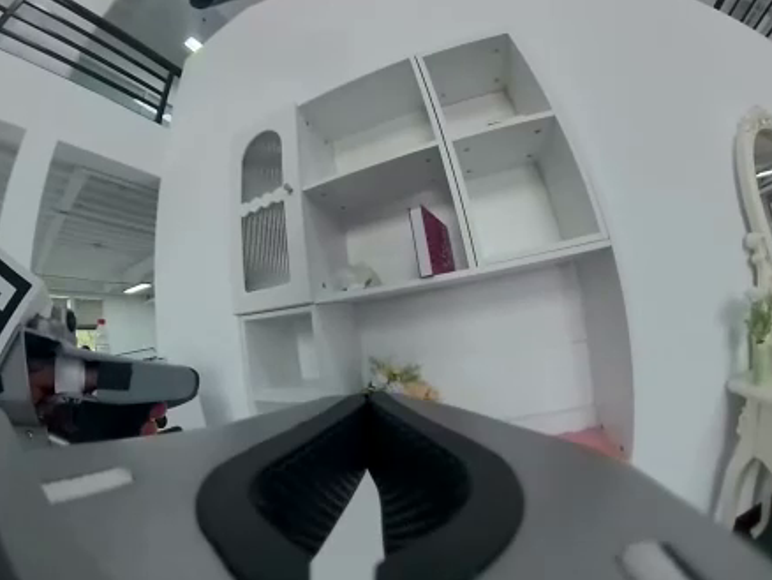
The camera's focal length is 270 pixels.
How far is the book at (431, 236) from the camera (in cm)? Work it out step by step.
Real span: about 16.2 cm
Endpoints: (426, 208), (438, 274)
Apparent span = sqrt((438 - 426)^2 + (274 - 208)^2) = 67 px
Depth = focal length * real span / apparent span = 270 * 16.2 / 67 = 65.3 cm
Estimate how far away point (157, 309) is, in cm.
142.4
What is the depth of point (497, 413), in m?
0.693
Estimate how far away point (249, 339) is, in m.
0.774
